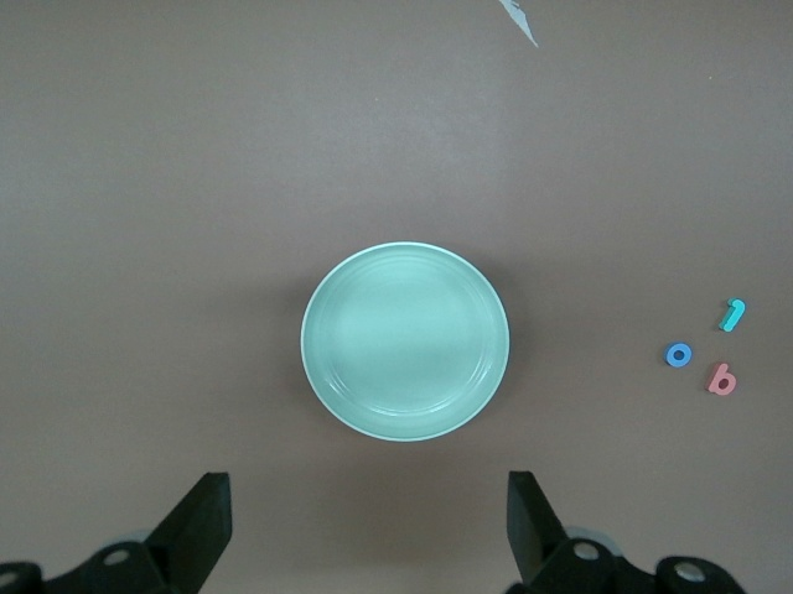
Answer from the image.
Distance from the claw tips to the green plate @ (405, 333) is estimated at 0.312m.
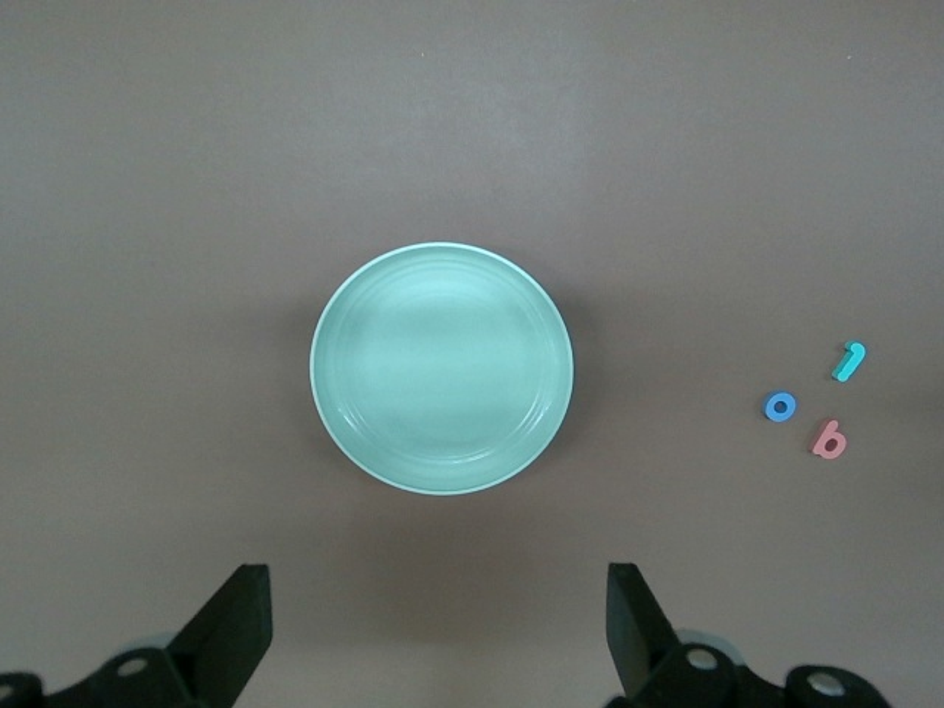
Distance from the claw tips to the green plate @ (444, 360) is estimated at 0.292m.
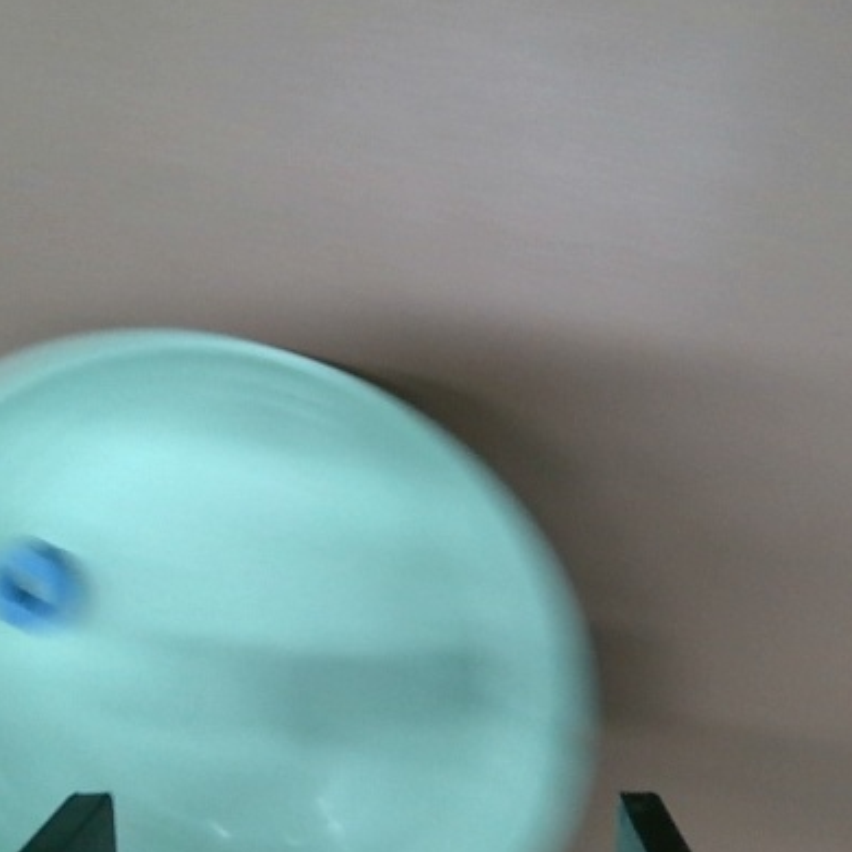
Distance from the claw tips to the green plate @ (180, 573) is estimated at 0.096m.
